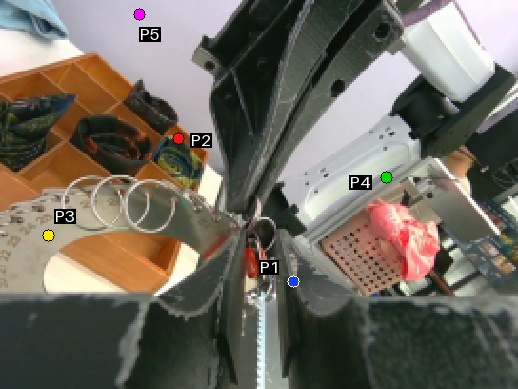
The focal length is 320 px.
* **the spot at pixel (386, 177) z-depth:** 0.782 m
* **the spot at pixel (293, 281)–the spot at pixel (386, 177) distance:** 0.759 m
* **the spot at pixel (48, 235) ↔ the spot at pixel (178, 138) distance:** 0.378 m
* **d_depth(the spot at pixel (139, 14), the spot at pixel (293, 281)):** 0.531 m
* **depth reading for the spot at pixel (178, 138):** 0.505 m
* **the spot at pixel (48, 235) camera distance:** 0.144 m
